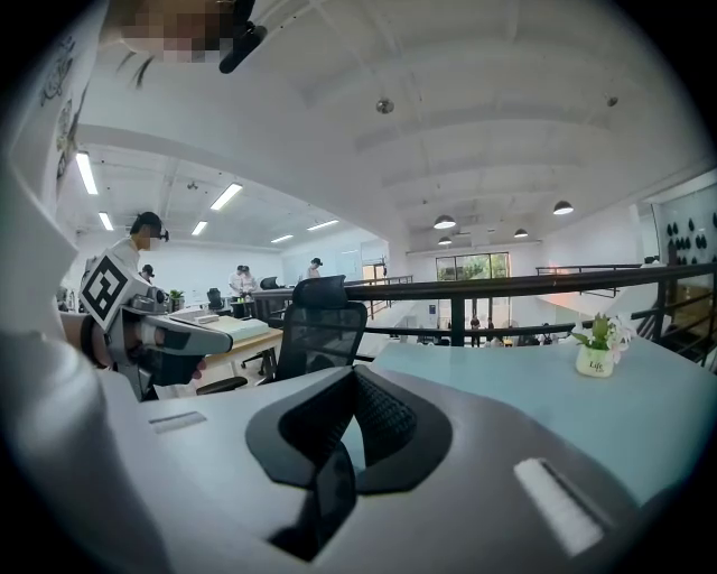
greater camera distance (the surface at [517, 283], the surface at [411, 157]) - the surface at [411, 157]
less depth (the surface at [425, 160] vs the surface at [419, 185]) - the surface at [425, 160]
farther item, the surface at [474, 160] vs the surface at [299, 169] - the surface at [474, 160]
